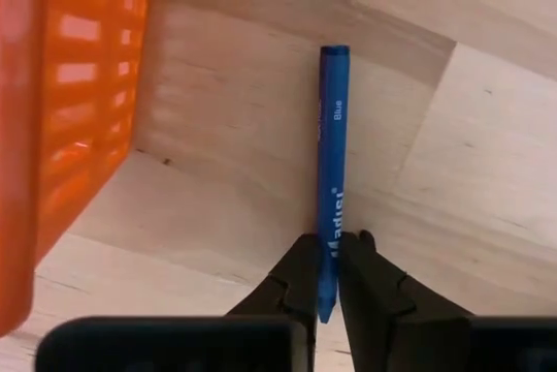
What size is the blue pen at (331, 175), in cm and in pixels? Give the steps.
Physical size ≈ 8.0 cm
Edge pixels: (327, 322), (335, 46)
Size in pixels = √((335 − 327)² + (322 − 46)²) = 276 px
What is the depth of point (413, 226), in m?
0.106
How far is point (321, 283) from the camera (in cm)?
10.2
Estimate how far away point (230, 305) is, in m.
0.114
